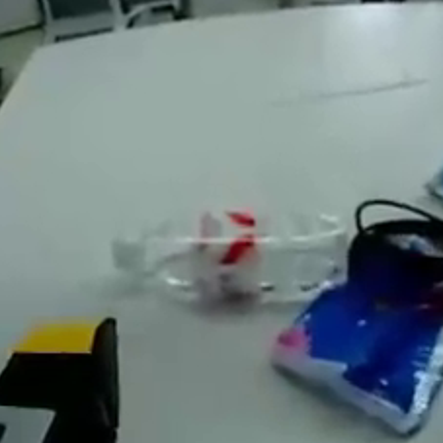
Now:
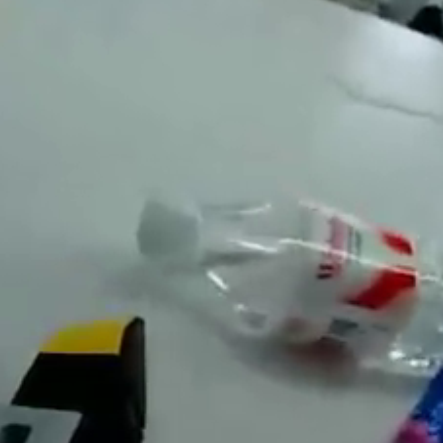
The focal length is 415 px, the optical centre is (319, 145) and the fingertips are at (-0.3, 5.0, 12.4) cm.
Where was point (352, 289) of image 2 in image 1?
[219, 256]
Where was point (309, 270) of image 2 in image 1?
[196, 252]
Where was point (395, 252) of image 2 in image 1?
[241, 227]
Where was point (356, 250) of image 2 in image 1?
[217, 233]
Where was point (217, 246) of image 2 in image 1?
[162, 254]
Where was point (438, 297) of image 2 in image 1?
[296, 247]
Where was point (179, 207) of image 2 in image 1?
[127, 240]
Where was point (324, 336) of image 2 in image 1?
[224, 289]
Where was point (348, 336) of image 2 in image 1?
[242, 285]
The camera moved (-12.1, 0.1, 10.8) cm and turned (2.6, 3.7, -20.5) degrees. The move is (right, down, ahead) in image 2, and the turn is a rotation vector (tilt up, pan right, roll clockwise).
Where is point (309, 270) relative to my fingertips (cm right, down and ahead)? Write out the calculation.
Same point in image 1: (196, 252)
Lens distortion: too large to triangulate
Depth ≈ 15.0 cm
Right of the camera ≈ -0.4 cm
Down from the camera ≈ 4.7 cm
From the fingertips = (right, down, depth) - fingertips = (-0.4, 4.7, 15.0) - (-0.3, 5.0, 12.4) = (-0.1, -0.3, 2.6) cm
Between the fingers? no
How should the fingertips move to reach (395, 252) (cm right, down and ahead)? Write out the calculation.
Same point in image 1: (241, 227)
Lens distortion: small
With the camera's turn undone = (241, 227) rotated by (-2.6, -3.7, 20.5) degrees = (185, 210)
Disparity in x = 185 - 395 = -210 px
Pixels from centre = 185 - 319 = -134 px
Depth = (focal length · move right - pixels from centre · move ahead) / disparity = (415 · (-12.1) - (-134) · 10.8) / (-210) = (-5021.5 - (-1447.2)) / (-210) = -3574.3 / (-210) = 17.0 cm
Right of the camera ≈ 3.2 cm
Down from the camera ≈ 4.6 cm
From the fingertips = (right, down, depth) - fingertips = (3.2, 4.6, 17.0) - (-0.3, 5.0, 12.4) = (3.5, -0.4, 4.6) cm
Between the fingers? no
